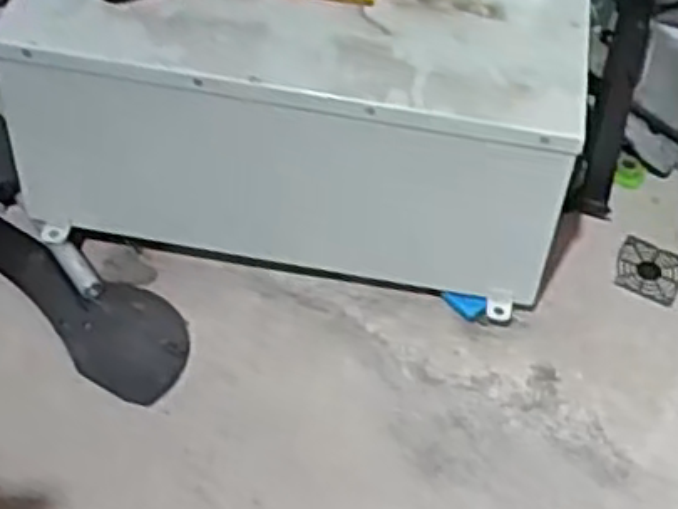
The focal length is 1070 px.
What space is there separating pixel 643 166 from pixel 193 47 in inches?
17.90

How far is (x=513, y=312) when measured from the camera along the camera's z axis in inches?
34.93

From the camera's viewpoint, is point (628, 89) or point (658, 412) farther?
point (628, 89)

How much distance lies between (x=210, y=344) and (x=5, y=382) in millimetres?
163

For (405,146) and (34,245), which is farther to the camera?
(34,245)

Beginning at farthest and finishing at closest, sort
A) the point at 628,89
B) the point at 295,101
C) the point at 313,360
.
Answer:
the point at 628,89 > the point at 313,360 > the point at 295,101

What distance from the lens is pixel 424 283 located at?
0.895 meters

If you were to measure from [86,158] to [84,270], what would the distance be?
0.344 ft

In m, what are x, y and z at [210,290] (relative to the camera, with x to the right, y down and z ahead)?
(-0.112, 0.031, 0.932)

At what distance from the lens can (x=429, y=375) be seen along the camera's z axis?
0.864 meters

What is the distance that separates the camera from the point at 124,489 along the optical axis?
0.814 meters

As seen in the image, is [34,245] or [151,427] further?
[34,245]

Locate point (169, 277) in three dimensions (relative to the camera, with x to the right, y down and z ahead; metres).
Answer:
(-0.148, 0.020, 0.943)

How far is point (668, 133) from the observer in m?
1.023

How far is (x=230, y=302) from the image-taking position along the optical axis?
0.927 meters

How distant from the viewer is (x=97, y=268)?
940 mm

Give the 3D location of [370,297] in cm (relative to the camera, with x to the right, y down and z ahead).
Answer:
(2.8, 3.7, 93.4)

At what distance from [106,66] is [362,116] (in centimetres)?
19.3

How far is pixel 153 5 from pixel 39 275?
0.259 meters

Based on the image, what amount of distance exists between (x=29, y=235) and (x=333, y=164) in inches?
11.87

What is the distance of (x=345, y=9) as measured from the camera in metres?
0.839

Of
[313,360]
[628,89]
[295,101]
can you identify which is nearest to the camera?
[295,101]

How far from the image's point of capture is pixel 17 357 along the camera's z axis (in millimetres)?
878
